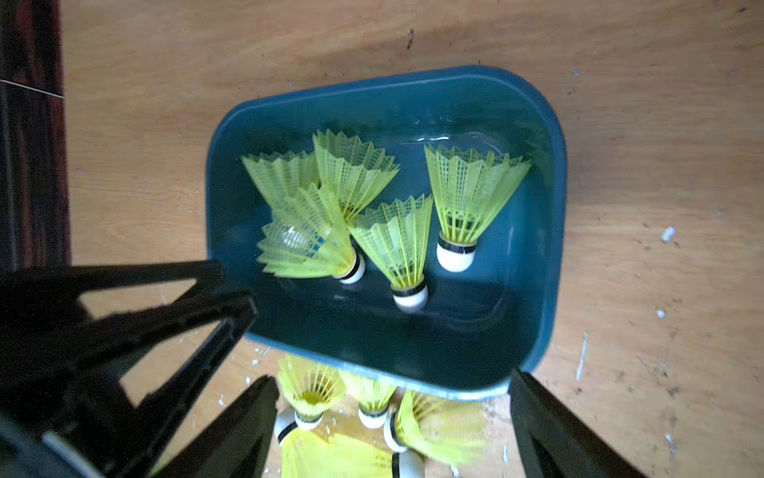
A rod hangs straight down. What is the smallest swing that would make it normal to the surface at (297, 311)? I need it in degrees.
81 deg
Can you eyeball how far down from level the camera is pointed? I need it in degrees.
67 deg
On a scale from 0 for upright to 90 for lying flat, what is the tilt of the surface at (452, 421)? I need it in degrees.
62 deg
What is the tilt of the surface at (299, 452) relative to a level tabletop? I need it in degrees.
35 deg
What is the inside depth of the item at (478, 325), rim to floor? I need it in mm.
61 mm
